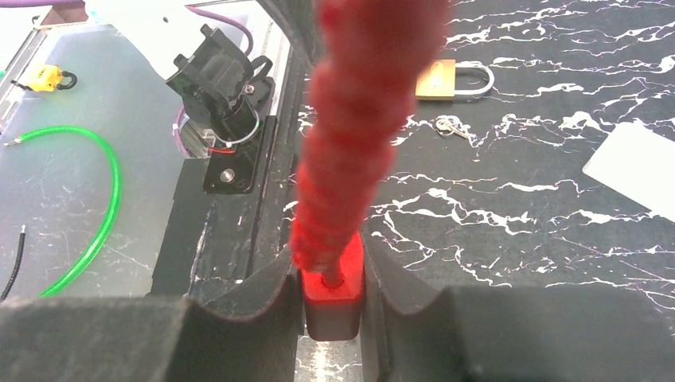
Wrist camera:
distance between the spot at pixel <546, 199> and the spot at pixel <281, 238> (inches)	12
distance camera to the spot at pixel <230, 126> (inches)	17
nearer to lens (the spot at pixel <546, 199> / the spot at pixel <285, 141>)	spot at pixel <546, 199>
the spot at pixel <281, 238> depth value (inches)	16
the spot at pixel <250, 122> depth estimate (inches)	18
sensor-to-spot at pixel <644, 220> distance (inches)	14
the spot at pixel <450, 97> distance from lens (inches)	18
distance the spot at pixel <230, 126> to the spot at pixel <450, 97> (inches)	11
